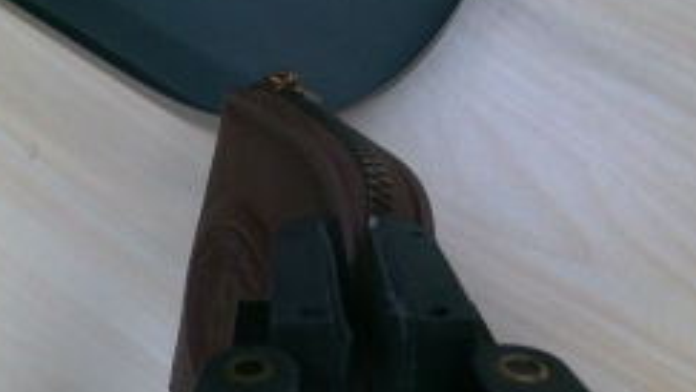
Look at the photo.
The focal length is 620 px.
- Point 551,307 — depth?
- About 24.1 centimeters.
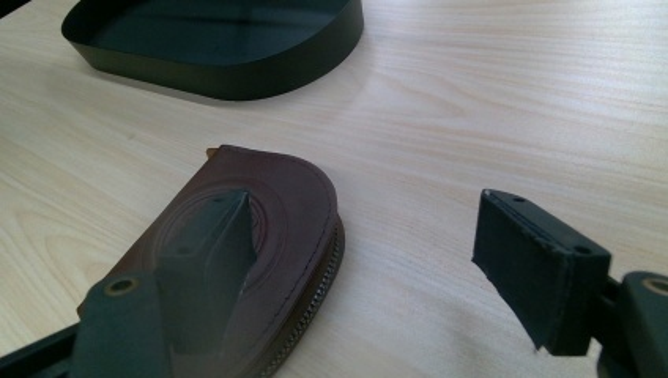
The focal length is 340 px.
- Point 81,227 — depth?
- About 20.1 centimeters.
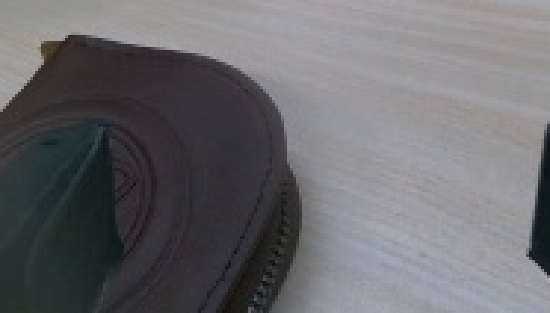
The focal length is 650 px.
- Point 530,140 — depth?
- About 16.1 centimeters.
